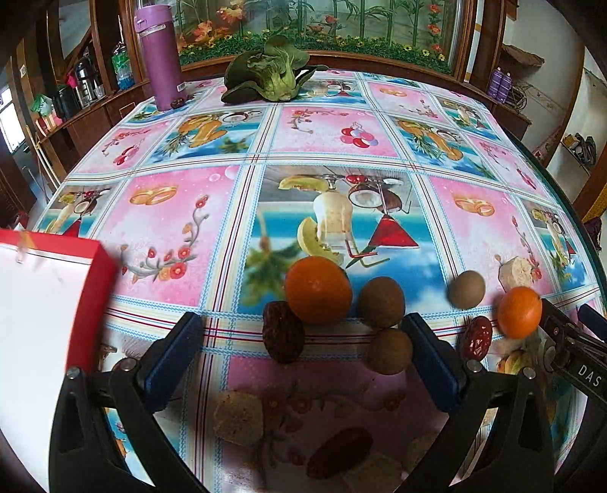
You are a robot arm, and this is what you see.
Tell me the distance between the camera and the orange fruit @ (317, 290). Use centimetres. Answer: 9.3 centimeters
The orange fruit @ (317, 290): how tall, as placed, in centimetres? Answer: 2.9 centimeters
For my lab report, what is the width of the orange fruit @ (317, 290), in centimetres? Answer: 2.8 centimeters
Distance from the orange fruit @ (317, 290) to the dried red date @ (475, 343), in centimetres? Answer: 9.0 centimeters
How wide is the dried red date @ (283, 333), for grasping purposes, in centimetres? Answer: 1.9 centimeters
